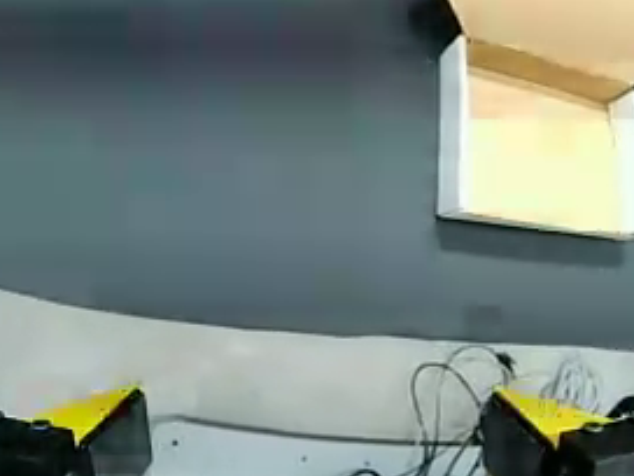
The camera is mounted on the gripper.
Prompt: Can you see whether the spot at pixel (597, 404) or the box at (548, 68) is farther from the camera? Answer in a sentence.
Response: Of the spot at pixel (597, 404) and the box at (548, 68), the one with the larger depth is the spot at pixel (597, 404).

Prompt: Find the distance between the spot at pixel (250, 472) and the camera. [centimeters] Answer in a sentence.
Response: In this image, the depth of the spot at pixel (250, 472) is roughly 95.7 centimeters.

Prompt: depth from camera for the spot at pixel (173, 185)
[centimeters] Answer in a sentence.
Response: The spot at pixel (173, 185) is at a depth of 34.2 centimeters.

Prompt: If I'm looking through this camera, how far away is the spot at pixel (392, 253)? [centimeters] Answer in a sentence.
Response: In this image, the depth of the spot at pixel (392, 253) is roughly 36.6 centimeters.

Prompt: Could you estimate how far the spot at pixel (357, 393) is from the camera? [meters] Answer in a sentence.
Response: Relative to the camera, the spot at pixel (357, 393) sits at a depth of 1.089 meters.

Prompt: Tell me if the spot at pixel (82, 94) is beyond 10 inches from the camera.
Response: Yes

